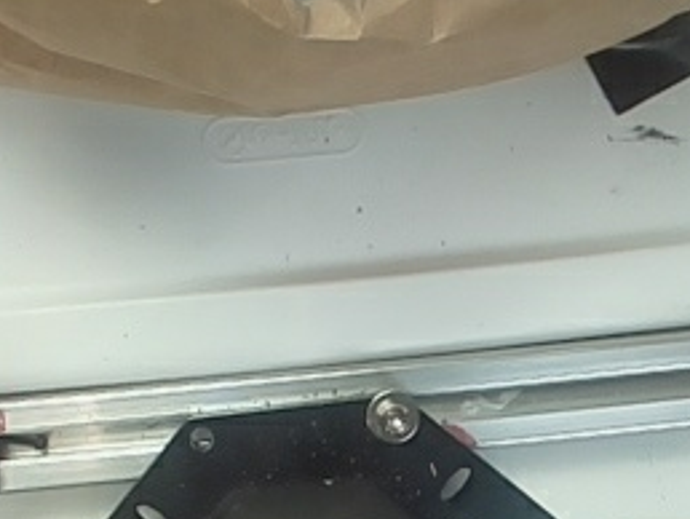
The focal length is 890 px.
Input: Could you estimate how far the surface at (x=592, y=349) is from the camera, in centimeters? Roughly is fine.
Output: Looking through the camera, the surface at (x=592, y=349) is about 28 cm away.
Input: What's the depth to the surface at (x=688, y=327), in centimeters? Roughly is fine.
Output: The surface at (x=688, y=327) sits 29 cm from the camera.
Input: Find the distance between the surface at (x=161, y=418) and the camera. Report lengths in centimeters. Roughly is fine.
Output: The surface at (x=161, y=418) is at a depth of 27 cm.
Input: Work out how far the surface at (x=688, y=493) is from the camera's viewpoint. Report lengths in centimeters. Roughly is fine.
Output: The surface at (x=688, y=493) is at a depth of 29 cm.
